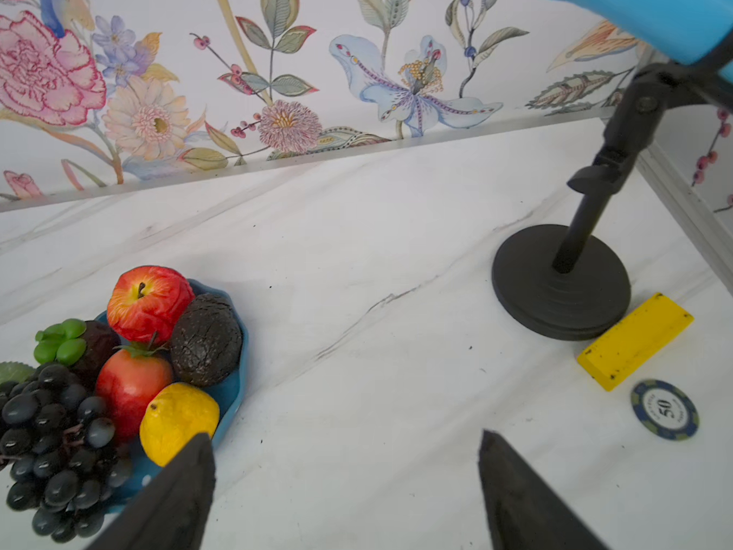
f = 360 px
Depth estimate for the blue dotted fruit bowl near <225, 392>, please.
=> 12.8 in
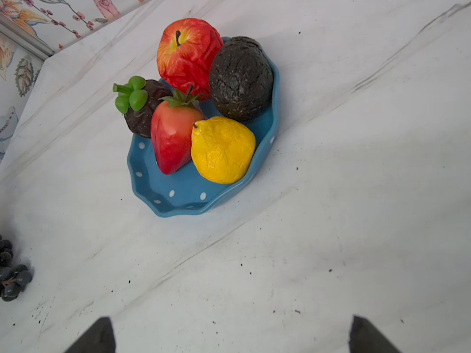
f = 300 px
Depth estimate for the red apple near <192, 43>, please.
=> 11.3 in
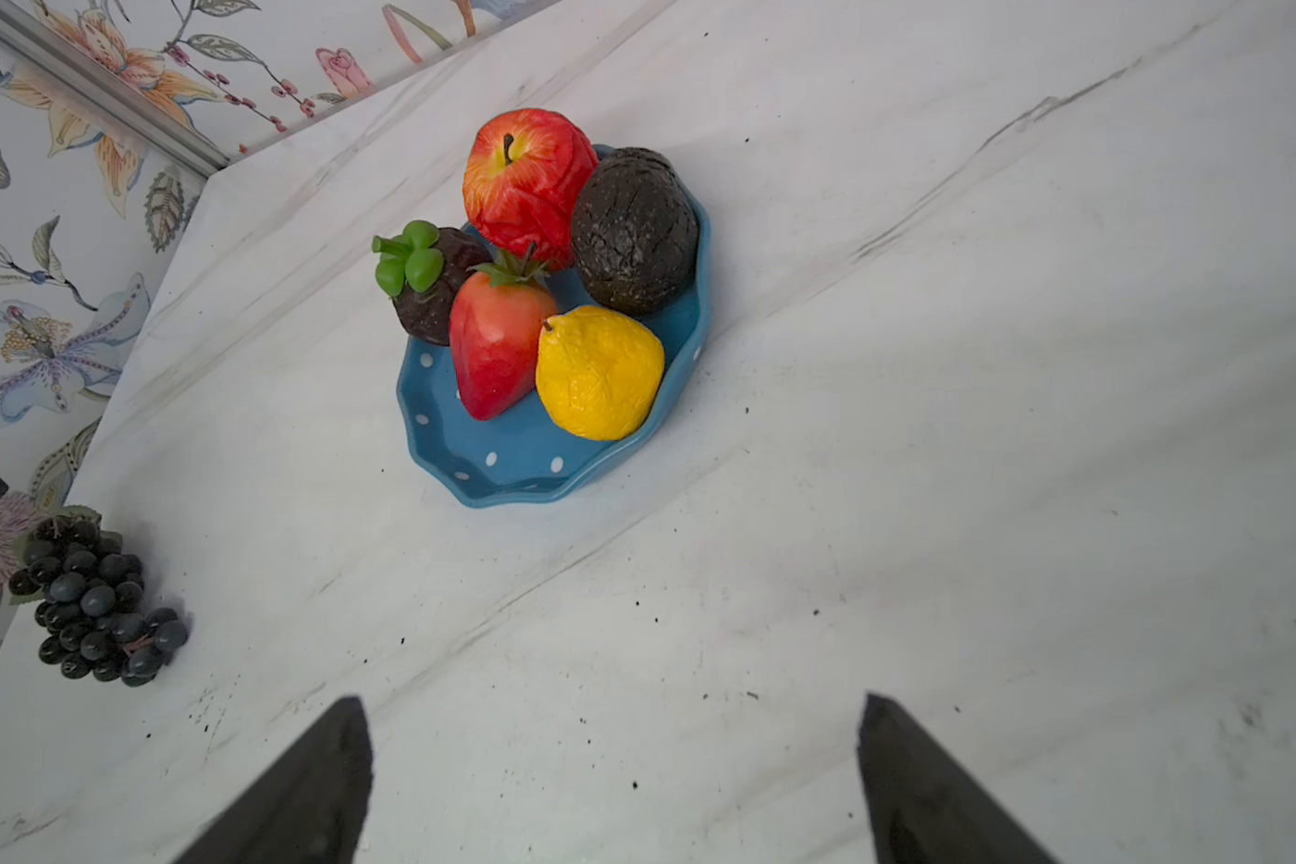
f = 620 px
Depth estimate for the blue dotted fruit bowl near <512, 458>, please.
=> 12.6 in
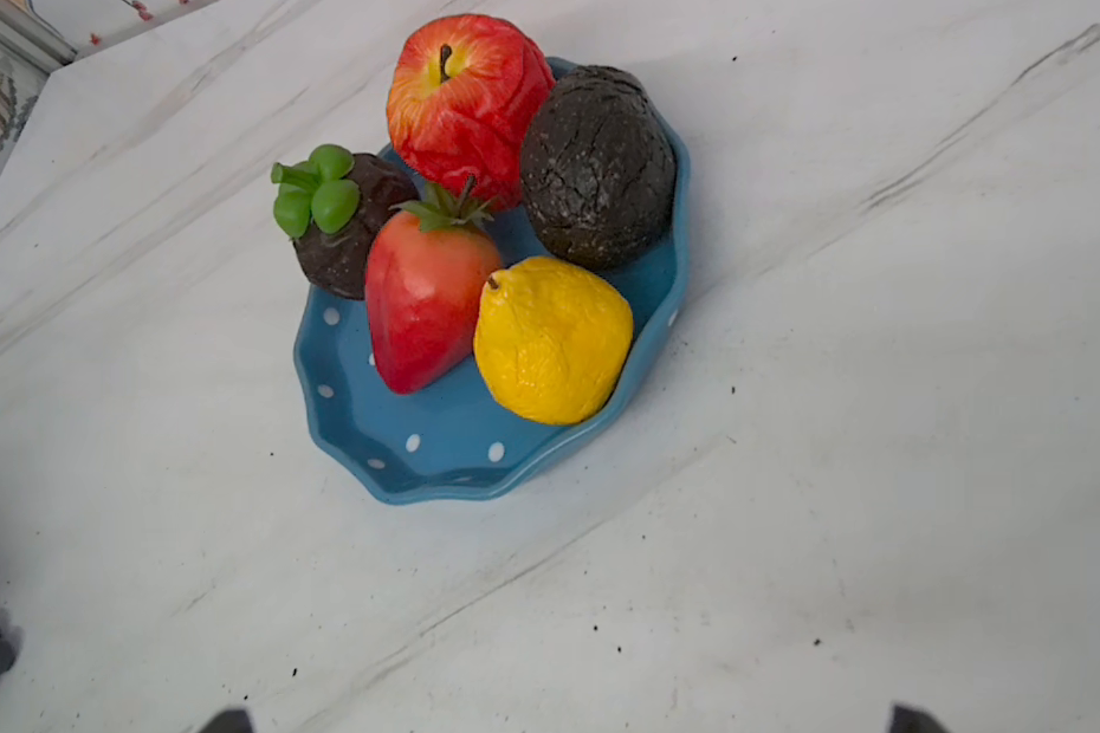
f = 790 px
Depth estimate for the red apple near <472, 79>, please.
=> 12.2 in
